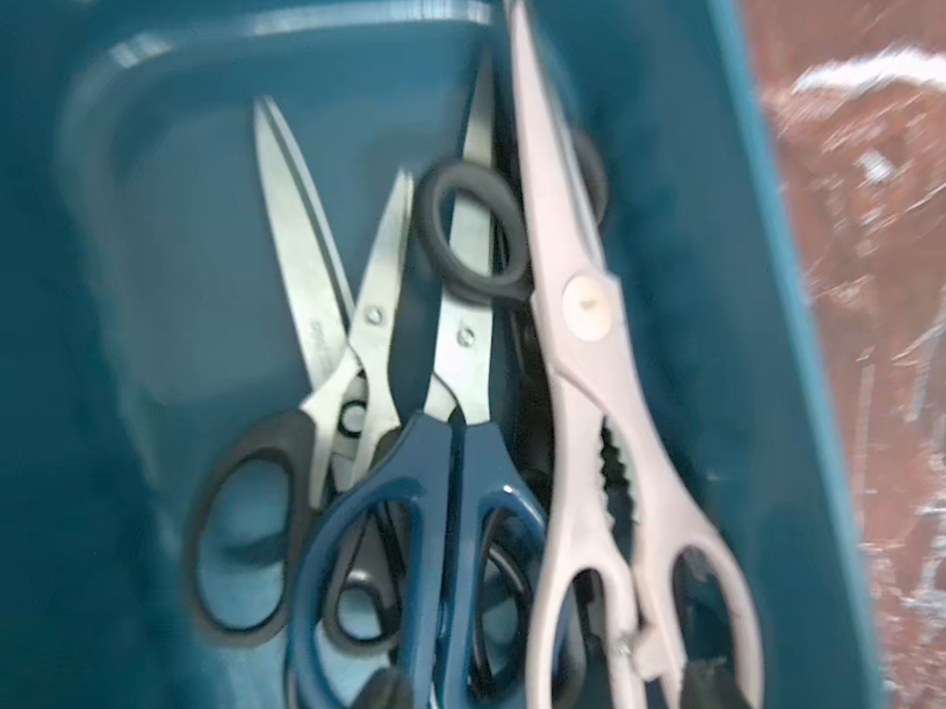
the blue-handled scissors at (453, 483) fingertip range (inches) = 2.6
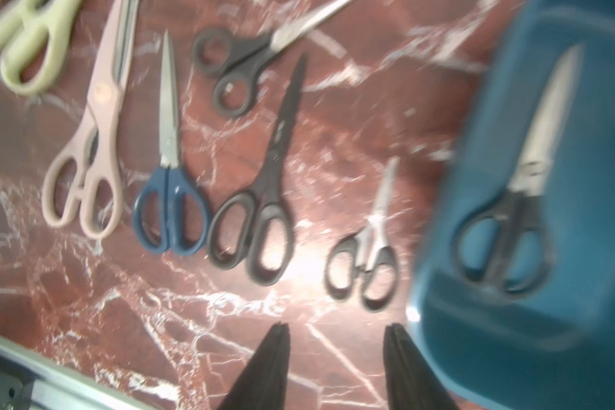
the black scissors at (260, 199) fingertip range (inches) = 5.6
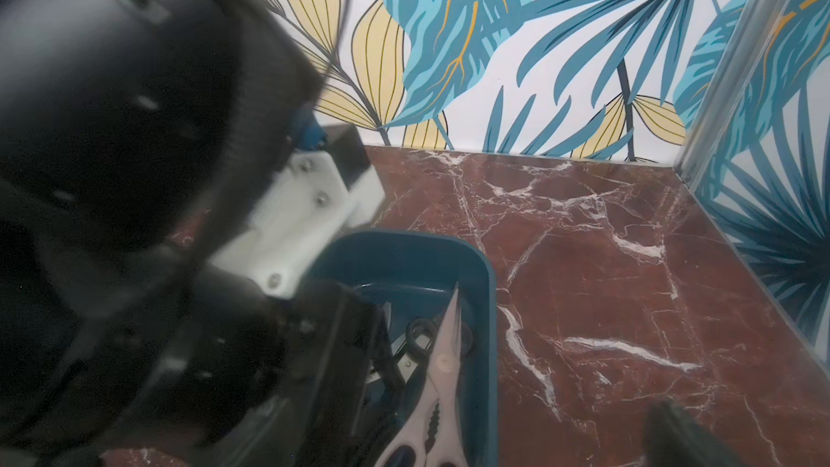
the scissors fingertip range (inches) = 8.2
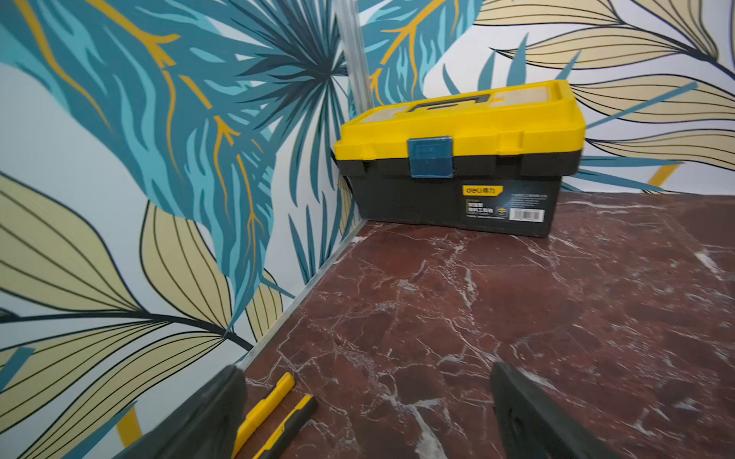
the storage box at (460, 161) fingertip range (inches) = 13.0
